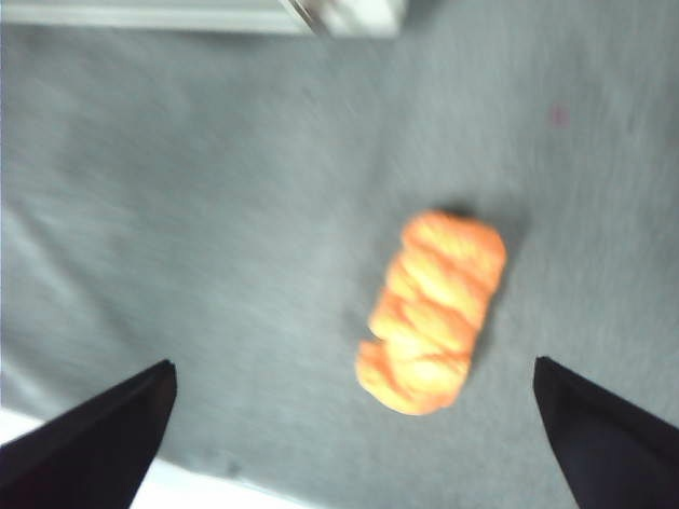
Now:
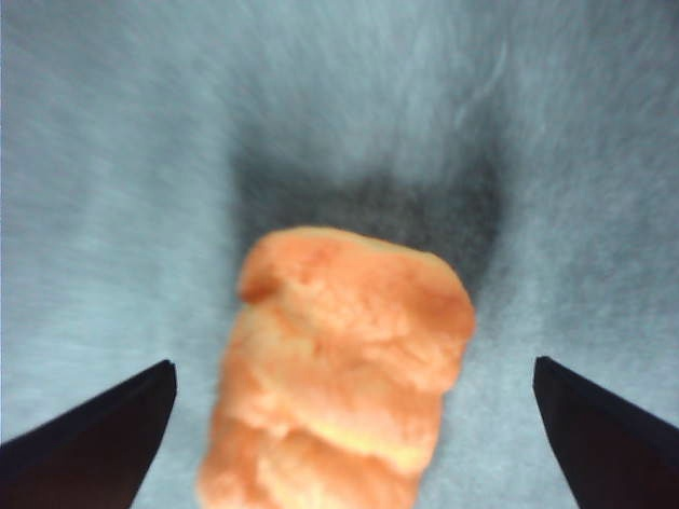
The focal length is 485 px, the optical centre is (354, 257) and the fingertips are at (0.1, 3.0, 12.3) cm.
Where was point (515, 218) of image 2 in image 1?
[535, 229]
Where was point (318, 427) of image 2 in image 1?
[433, 295]
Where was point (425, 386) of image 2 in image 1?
[482, 280]
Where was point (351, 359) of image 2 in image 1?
[449, 265]
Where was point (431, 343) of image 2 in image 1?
[486, 261]
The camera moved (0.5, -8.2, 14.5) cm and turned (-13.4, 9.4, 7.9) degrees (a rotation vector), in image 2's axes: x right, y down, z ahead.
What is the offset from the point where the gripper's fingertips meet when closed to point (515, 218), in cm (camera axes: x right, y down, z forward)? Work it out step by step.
Match in image 1: (535, 229)
Lens distortion: small
Without the rotation = (535, 229) rotated by (13.4, -9.4, -7.9) degrees = (442, 96)
Parallax in y = 96 - 218 = -122 px
Pixels from centre = 96 - 257 = -161 px
Depth = (focal length * move down - pixels from centre * move ahead) / parallax = (485 * (-8.2) - (-161) * 14.5) / (-122) = (-3977 - (-2334.5)) / (-122) = -1642.5 / (-122) = 13.5 cm
Right of the camera = (x - centre x) * depth / focal length = (515 - 354) * 13.5 / 485 = 4.5 cm
Down from the camera = (y - centre y) * depth / focal length = (218 - 257) * 13.5 / 485 = -1.1 cm
Offset = (right, down, depth) - fingertips = (4.5, -1.1, 13.5) - (0.1, 3.0, 12.3) = (4.4, -4.1, 1.2) cm
If I closed now, would that point be between the fingertips? no
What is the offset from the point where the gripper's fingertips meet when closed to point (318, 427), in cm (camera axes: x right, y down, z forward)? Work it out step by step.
Match in image 1: (433, 295)
Lens distortion: small
Without the rotation = (433, 295) rotated by (13.4, -9.4, -7.9) degrees = (350, 175)
Parallax in y = 175 - 427 = -252 px
Pixels from centre = 175 - 257 = -82 px
Depth = (focal length * move down - pixels from centre * move ahead) / parallax = (485 * (-8.2) - (-82) * 14.5) / (-252) = (-3977 - (-1189)) / (-252) = -2788 / (-252) = 11.1 cm
Right of the camera = (x - centre x) * depth / focal length = (318 - 354) * 11.1 / 485 = -0.8 cm
Down from the camera = (y - centre y) * depth / focal length = (427 - 257) * 11.1 / 485 = 3.9 cm
Offset = (right, down, depth) - fingertips = (-0.8, 3.9, 11.1) - (0.1, 3.0, 12.3) = (-0.9, 0.9, -1.2) cm
If I closed now, would that point be between the fingertips? yes
